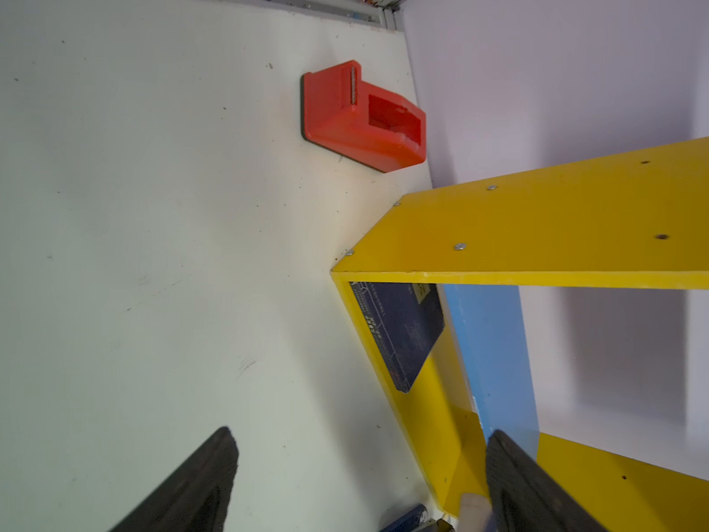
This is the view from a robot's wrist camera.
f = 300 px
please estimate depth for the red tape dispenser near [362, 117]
11.8 in from the camera.
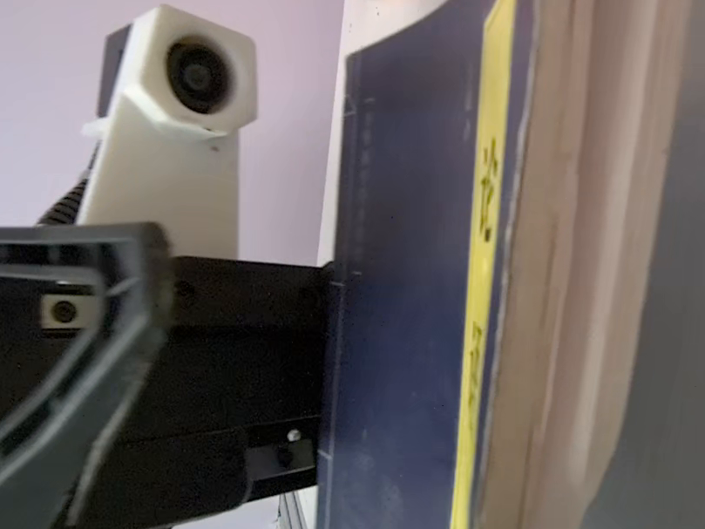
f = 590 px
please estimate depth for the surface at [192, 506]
6.9 in from the camera.
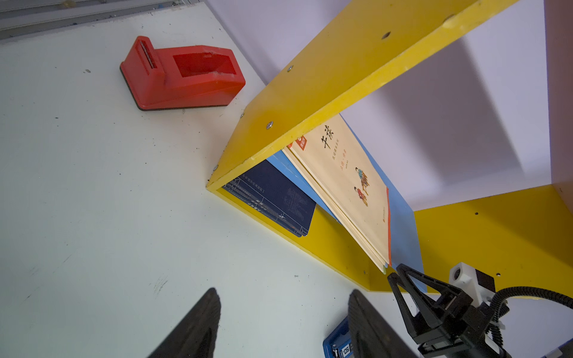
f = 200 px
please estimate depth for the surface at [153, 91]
10.0 in from the camera.
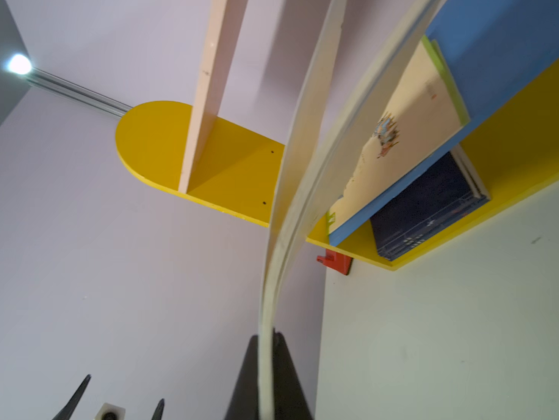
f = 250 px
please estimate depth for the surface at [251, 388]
2.7 in from the camera.
